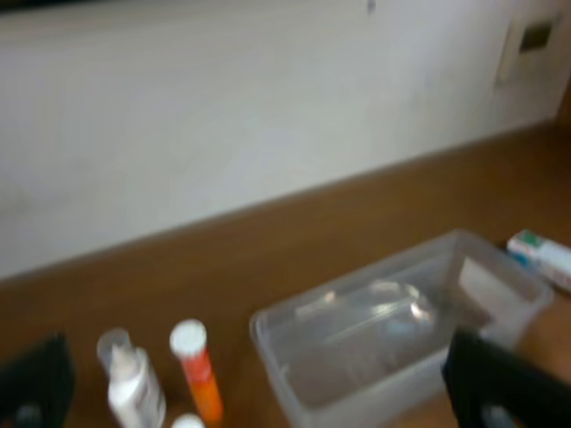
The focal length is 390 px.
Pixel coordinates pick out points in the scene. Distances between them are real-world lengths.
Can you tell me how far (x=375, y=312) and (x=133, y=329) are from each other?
340mm

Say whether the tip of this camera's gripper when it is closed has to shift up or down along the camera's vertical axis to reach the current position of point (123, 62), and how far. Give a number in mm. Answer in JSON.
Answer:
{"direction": "up", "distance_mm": 257}

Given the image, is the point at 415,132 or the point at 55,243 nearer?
the point at 55,243

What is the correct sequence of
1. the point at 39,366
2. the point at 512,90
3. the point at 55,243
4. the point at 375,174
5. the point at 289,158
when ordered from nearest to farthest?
the point at 39,366
the point at 55,243
the point at 289,158
the point at 375,174
the point at 512,90

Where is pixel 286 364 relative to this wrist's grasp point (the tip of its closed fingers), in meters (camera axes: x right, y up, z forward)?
(0.007, -0.153, 0.384)

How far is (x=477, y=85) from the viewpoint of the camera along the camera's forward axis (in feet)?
2.907

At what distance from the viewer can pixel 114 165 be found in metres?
0.625

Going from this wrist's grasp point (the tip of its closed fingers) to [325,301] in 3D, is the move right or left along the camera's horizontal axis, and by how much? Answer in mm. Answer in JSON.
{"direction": "right", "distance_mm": 52}

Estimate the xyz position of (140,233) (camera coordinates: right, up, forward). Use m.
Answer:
(-0.270, -0.037, 0.706)

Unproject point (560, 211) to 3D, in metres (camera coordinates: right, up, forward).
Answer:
(0.500, 0.005, 0.726)

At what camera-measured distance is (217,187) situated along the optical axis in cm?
72.4

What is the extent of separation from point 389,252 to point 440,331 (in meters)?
0.165

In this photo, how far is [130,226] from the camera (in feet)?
2.263

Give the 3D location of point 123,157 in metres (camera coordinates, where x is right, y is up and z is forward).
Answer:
(-0.269, 0.093, 0.624)

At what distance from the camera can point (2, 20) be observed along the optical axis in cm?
47.2

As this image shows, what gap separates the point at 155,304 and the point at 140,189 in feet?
0.680

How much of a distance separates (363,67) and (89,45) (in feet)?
1.531

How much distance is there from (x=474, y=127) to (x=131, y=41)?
79.3 centimetres

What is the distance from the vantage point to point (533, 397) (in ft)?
0.223

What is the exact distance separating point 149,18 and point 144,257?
0.387 meters

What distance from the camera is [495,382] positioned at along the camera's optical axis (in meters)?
0.078

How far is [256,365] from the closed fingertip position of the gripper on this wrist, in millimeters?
426

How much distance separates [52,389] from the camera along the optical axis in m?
0.082

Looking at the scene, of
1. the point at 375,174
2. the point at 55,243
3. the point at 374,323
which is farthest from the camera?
the point at 375,174

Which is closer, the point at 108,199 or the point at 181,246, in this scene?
the point at 108,199

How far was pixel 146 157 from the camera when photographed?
0.640 meters

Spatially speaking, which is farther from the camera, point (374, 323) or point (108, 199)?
point (108, 199)
